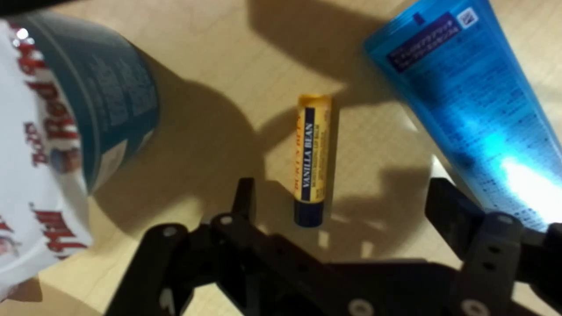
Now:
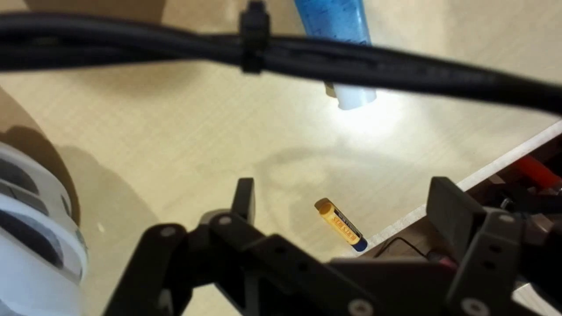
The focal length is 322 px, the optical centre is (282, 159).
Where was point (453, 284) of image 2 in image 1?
on the gripper
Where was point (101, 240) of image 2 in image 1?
out of view
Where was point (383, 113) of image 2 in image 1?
out of view
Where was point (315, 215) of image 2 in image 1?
out of view
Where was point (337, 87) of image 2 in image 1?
hidden
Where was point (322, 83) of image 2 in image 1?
hidden
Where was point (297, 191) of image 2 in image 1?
out of view
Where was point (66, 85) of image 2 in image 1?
hidden
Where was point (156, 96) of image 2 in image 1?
hidden
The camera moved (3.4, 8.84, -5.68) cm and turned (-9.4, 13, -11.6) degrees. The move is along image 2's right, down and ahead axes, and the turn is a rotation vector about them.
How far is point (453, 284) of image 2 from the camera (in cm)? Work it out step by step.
Same point in image 1: it moves with the camera, so can't triangulate
Depth by eye ≈ 7.8 cm
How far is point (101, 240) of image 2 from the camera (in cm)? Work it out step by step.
Same point in image 1: out of view, so can't triangulate
Depth by eye ≈ 31.8 cm
